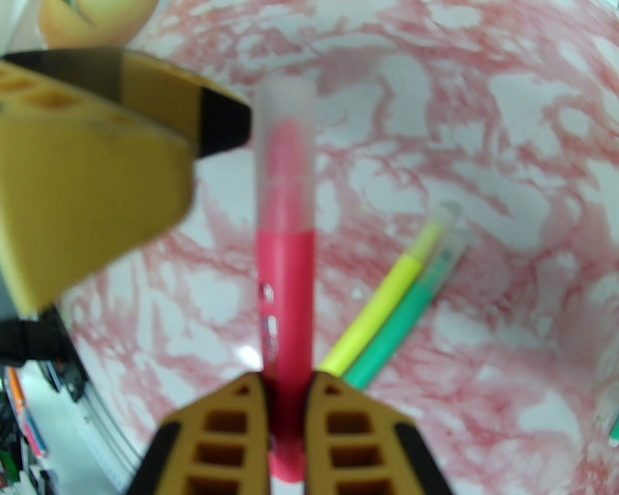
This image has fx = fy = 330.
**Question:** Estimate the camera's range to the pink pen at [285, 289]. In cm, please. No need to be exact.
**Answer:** 7

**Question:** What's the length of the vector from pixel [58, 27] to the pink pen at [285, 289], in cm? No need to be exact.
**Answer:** 69

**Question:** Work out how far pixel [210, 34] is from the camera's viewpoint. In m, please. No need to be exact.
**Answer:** 0.34

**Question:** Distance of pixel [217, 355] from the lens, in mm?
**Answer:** 235

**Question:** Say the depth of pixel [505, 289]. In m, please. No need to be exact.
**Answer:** 0.16

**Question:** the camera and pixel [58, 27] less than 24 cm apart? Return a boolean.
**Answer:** False

